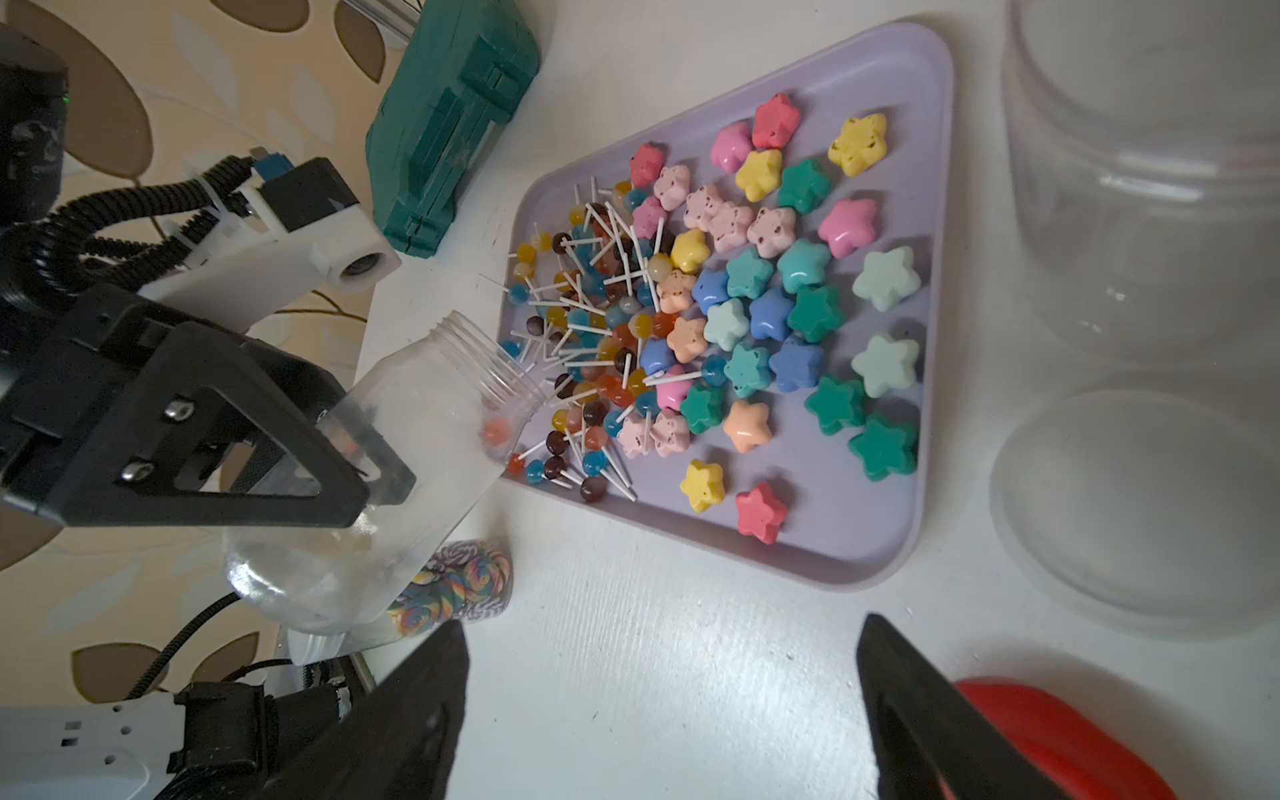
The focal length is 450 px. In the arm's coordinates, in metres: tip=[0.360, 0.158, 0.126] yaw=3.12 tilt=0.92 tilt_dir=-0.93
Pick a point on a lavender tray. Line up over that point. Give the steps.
Lavender tray: at (839, 540)
Going straight down, the gripper lands at: (829, 577)
Offset right in the image ~ 0.003 m
Offset up in the image ~ 0.014 m
Image right, in the arm's axes = (cos(yaw), sin(yaw)) = (cos(3.12), sin(3.12)) = (-1.000, 0.022)
Image up, in the arm's axes = (-sin(yaw), cos(yaw)) = (-0.022, -1.000)
Move = offset right * image right + offset up * image up = 0.003 * (-1.000, 0.022) + 0.014 * (-0.022, -1.000) = (-0.003, -0.014) m
Goal = tip + move = (0.360, 0.158) + (-0.003, -0.014) = (0.357, 0.144) m
Length of the move = sqrt((-0.003)**2 + (-0.014)**2) = 0.014 m
Lined up to begin with (within 0.02 m)? 0.014 < 0.02, so yes
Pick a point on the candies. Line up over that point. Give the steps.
Candies: at (687, 341)
Going straight down, the gripper lands at: (829, 577)
Offset right in the image ~ -0.061 m
Offset up in the image ~ 0.103 m
Image right, in the arm's axes = (cos(yaw), sin(yaw)) = (cos(3.12), sin(3.12)) = (-1.000, 0.022)
Image up, in the arm's axes = (-sin(yaw), cos(yaw)) = (-0.022, -1.000)
Move = offset right * image right + offset up * image up = -0.061 * (-1.000, 0.022) + 0.103 * (-0.022, -1.000) = (0.059, -0.104) m
Goal = tip + move = (0.360, 0.158) + (0.059, -0.104) = (0.419, 0.054) m
Length of the move = sqrt(0.059**2 + (-0.104)**2) = 0.120 m
Lined up to begin with (within 0.02 m)? 0.120 >= 0.02, so no
